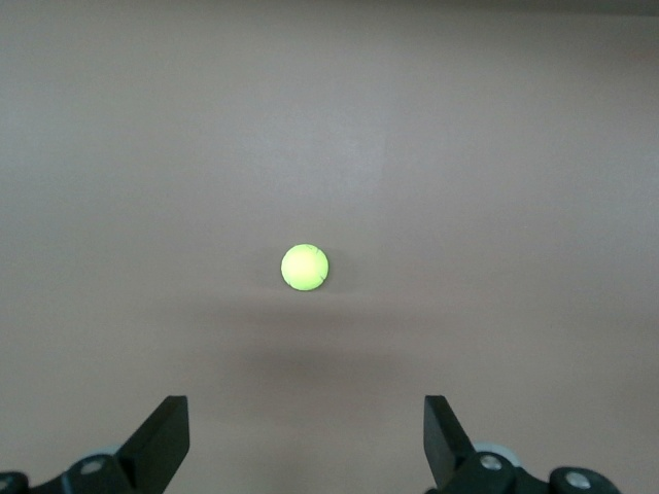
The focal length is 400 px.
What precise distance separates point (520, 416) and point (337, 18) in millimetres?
661

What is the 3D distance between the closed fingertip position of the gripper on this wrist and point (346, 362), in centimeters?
46.2

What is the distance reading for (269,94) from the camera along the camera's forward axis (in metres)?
0.577

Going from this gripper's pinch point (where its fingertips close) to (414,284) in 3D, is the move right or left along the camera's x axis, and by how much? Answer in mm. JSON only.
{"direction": "right", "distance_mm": 134}

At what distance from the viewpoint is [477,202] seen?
592 millimetres

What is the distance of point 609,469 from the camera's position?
2.058ft

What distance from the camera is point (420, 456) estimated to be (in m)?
0.625

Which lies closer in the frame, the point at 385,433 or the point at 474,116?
the point at 474,116

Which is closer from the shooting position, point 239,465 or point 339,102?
point 339,102

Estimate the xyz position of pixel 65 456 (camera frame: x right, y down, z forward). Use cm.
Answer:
(-42.0, 32.2, 62.2)

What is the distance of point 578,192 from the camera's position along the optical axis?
0.591 metres

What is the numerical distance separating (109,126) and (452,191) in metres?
0.514

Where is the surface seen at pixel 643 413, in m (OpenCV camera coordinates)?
(0.486, 0.253, 0.620)

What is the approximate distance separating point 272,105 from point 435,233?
0.304 meters

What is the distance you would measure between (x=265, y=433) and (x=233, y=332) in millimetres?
168

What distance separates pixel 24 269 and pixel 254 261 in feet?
1.147

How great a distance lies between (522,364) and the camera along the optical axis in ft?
2.012

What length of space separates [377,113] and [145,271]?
1.368 ft

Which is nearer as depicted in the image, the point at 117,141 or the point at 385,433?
the point at 117,141

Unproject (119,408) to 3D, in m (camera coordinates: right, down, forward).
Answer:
(-0.331, 0.244, 0.617)

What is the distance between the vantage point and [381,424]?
2.035 feet

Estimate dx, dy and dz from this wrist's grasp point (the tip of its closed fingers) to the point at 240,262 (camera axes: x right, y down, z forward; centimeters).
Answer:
(-12.8, -4.5, 43.5)

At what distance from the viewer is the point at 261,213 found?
593mm

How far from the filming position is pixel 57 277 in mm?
599

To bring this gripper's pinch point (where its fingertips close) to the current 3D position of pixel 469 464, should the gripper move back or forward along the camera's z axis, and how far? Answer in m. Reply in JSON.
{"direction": "back", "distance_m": 0.058}
